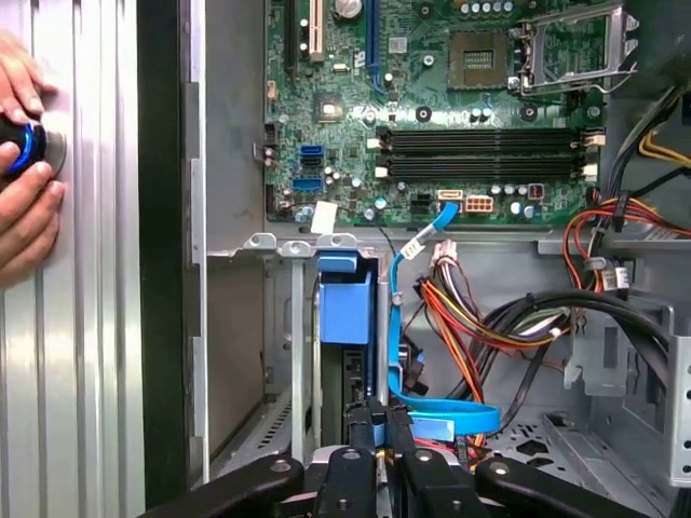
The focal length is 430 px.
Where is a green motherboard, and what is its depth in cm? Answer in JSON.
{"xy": [396, 118], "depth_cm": 32.4}
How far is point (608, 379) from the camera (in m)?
0.27
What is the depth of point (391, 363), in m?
0.25
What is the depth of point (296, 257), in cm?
19.1
